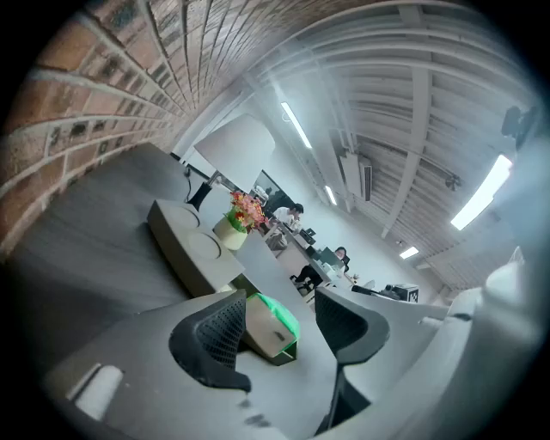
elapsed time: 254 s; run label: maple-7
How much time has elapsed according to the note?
The elapsed time is 254 s.
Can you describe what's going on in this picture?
This is a tilted fisheye view of an indoor workspace with a brick wall on one side and a pale ceiling with bright strip lights. A grey table holds a lamp with a pale shade, a flower pot and a boxy item with something bright green on it, with dark gripper fingers in front. A couple of people are at desks in the background.
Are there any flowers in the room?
Yes, in a small pot.
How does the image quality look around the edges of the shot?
The edges are dark and strongly distorted by the fisheye lens.
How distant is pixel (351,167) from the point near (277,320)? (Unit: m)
2.93 meters
